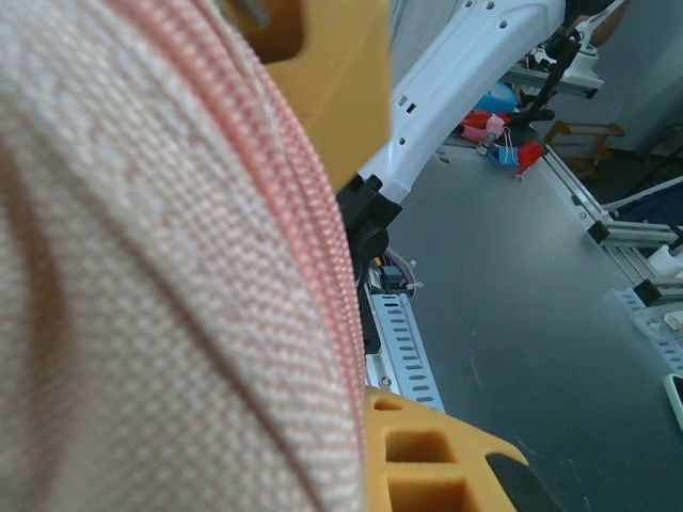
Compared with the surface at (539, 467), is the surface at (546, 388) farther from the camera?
yes
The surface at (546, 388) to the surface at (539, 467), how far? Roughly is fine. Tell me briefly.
The 3D distance between the surface at (546, 388) and the surface at (539, 467) comes to 9 cm.
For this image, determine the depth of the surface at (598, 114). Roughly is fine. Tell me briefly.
The camera is separated from the surface at (598, 114) by 214 cm.
